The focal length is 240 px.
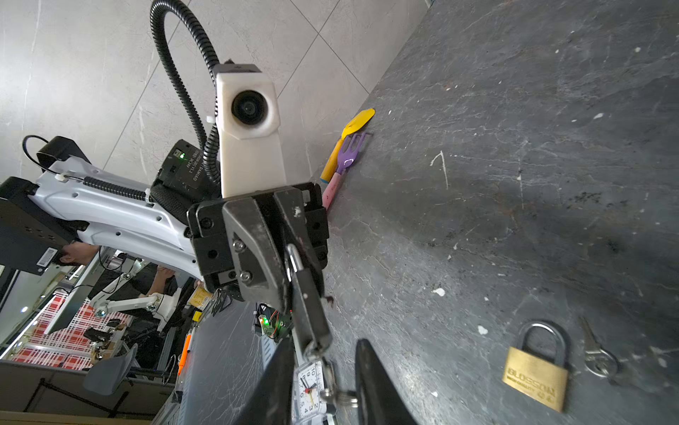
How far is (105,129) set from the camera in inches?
22.22

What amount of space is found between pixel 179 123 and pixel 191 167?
1.609ft

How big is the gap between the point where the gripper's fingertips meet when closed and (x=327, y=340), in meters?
0.003

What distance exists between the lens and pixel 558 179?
22.6 cm

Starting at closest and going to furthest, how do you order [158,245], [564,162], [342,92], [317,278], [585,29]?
[317,278]
[564,162]
[585,29]
[158,245]
[342,92]

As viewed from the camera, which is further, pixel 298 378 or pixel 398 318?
pixel 298 378

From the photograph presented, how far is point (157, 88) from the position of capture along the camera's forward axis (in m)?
0.56

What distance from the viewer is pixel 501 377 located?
0.639ft

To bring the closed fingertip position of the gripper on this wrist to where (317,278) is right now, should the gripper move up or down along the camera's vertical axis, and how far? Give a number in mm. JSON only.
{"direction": "up", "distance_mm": 21}

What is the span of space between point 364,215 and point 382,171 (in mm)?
86

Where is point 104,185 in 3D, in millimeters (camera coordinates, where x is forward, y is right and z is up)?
(276, -256, 30)

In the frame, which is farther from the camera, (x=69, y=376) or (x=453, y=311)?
(x=69, y=376)

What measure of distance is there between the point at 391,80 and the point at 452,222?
1.382ft

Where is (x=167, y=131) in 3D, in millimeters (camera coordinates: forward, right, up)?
(602, -398, 194)

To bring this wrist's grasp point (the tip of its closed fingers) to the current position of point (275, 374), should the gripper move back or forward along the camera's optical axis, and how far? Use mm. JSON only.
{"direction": "back", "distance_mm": 21}

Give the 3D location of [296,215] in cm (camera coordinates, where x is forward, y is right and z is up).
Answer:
(14.9, -1.8, -0.1)

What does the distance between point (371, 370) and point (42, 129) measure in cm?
82.1

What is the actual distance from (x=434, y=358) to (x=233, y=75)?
284 mm

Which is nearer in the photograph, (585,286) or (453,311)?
(585,286)

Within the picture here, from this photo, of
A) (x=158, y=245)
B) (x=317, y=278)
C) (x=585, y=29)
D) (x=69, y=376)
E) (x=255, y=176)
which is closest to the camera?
(x=317, y=278)

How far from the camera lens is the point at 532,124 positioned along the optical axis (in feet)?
0.88

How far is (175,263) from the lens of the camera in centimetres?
38.4

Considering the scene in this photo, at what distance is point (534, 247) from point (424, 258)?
0.11 m

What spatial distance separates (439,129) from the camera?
1.236 ft

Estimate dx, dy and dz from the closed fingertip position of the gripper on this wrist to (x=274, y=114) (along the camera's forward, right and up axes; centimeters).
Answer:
(5.4, -3.1, 10.8)

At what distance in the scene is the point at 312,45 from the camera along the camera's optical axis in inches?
24.64

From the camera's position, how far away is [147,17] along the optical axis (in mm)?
510
